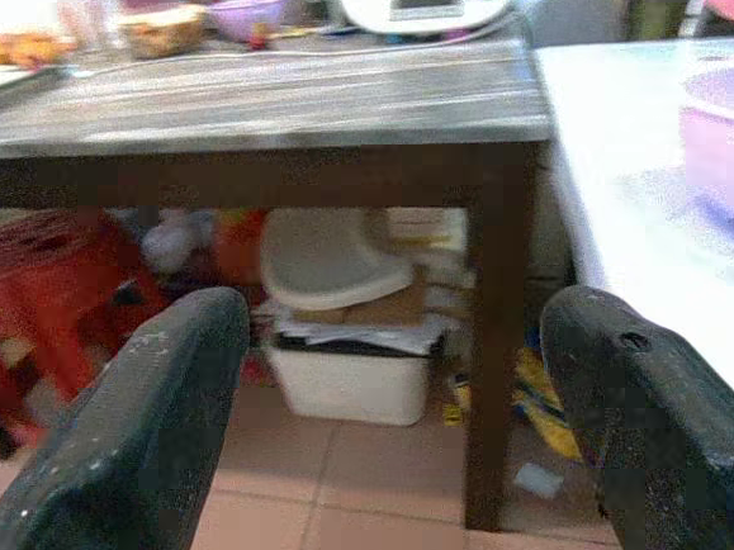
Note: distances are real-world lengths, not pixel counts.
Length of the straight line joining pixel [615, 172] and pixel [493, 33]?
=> Close to 496 millimeters.
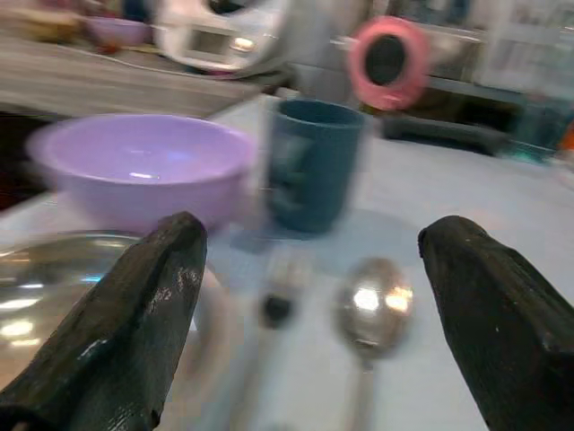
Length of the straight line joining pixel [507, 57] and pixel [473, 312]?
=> Close to 686 millimeters.
